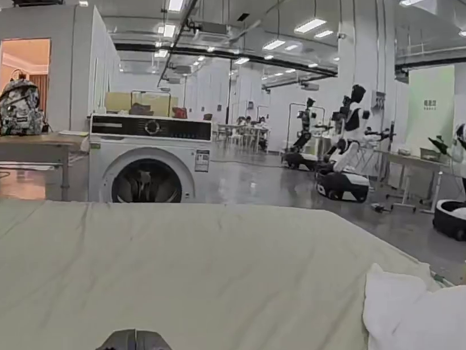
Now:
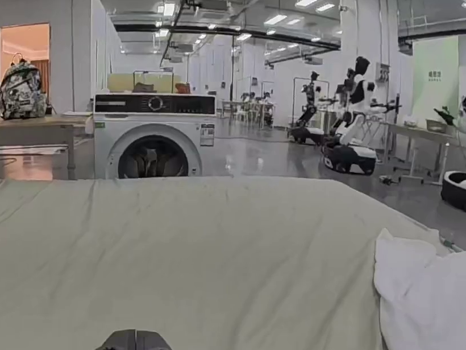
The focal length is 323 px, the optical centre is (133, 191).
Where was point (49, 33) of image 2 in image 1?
[50, 48]
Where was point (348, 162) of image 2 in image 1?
[340, 189]
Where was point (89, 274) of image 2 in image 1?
[81, 301]
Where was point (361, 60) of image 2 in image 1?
[357, 88]
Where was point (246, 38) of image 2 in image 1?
[244, 62]
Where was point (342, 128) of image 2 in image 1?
[336, 156]
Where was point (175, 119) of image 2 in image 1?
[171, 143]
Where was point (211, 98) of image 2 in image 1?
[207, 123]
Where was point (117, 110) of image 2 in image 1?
[114, 132]
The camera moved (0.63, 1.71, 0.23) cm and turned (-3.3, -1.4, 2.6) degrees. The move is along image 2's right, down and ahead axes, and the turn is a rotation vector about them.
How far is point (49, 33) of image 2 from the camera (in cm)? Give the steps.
In image 1: (50, 48)
Lens distortion: too large to triangulate
Depth by eye ≈ 589.2 cm
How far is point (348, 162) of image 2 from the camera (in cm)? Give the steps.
In image 1: (340, 189)
Lens distortion: too large to triangulate
Depth by eye ≈ 356.1 cm
